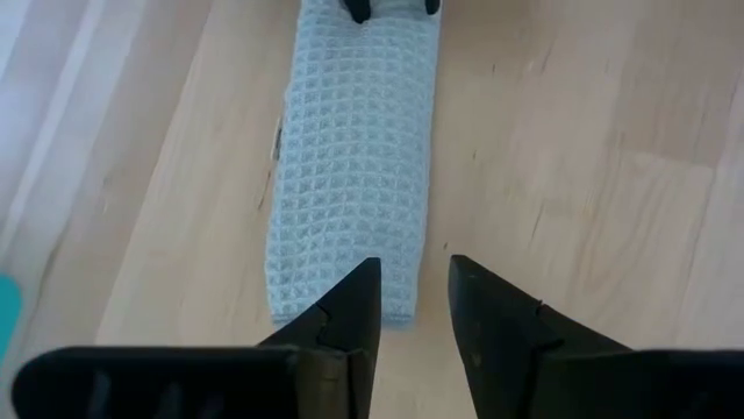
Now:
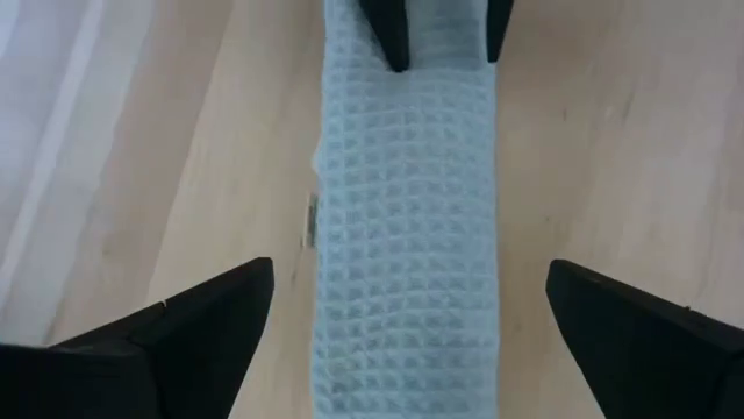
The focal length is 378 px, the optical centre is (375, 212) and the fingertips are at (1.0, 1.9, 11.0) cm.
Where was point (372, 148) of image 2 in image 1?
[328, 74]
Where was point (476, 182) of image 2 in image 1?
[411, 104]
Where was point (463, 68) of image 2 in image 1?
[409, 18]
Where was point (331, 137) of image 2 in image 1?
[298, 66]
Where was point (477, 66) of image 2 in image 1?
[421, 17]
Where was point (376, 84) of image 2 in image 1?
[339, 27]
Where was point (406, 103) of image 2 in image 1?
[360, 43]
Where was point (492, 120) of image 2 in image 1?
[433, 63]
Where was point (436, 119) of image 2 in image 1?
[381, 55]
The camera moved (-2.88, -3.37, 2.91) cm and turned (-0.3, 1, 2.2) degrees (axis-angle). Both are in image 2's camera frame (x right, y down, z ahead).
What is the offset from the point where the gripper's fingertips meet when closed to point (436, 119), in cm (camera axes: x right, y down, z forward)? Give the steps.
In image 1: (381, 55)
Lens distortion: small
Corrected for the turn = (381, 55) rotated by (0.3, -1, -2.2) degrees = (368, 53)
Parallax in x = 368 − 436 = -68 px
Pixels from centre = 368 − 375 = -7 px
Depth = (focal length × move right − pixels from centre × move ahead) / parallax = (378 × (-2.88) − (-7) × 2.91) / (-68) = (-1088.64 − (-20.37)) / (-68) = -1068.27 / (-68) = 15.7 cm
Right of the camera = (x − centre x) × depth / focal length = (436 − 375) × 15.7 / 378 = 2.5 cm
Down from the camera = (y − centre y) × depth / focal length = (119 − 212) × 15.7 / 378 = -3.9 cm
Offset = (right, down, depth) − fingertips = (2.5, -3.9, 15.7) − (1.0, 1.9, 11.0) = (1.5, -5.8, 4.7) cm
Between the fingers? no
